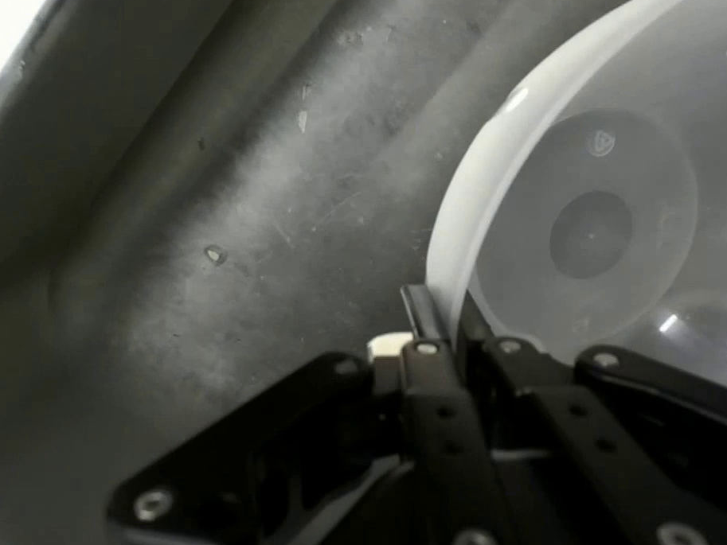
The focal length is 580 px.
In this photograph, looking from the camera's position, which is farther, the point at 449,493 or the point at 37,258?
the point at 37,258

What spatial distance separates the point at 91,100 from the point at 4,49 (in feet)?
0.145

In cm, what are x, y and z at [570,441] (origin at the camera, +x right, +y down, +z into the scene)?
(3.2, 2.7, 9.4)

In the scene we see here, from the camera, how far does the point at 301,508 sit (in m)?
0.110

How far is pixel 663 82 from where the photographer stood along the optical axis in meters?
0.198

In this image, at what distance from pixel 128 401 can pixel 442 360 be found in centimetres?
19.7

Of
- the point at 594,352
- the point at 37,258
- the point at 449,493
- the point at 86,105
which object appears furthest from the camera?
the point at 37,258

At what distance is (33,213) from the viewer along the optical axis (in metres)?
0.194

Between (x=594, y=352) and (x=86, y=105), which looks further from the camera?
(x=86, y=105)

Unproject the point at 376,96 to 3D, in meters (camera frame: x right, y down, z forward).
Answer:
(0.005, -0.075, 0.250)

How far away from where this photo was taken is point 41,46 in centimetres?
13.5

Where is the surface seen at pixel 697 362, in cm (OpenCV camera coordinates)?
(13.3, 3.6, 24.2)

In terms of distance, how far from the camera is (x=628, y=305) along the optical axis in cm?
24.7

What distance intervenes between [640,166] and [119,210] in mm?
212

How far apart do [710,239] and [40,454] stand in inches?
10.79

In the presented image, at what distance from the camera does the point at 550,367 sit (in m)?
0.126

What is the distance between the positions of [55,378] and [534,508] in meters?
0.224

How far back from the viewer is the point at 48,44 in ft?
0.449

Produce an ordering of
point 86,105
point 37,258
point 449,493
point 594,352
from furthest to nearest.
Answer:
point 37,258, point 86,105, point 594,352, point 449,493

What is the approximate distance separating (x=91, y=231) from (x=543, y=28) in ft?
0.687

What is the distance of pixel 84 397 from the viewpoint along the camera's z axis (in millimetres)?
255

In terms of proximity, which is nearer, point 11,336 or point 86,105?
point 86,105

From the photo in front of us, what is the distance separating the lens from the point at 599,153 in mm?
221
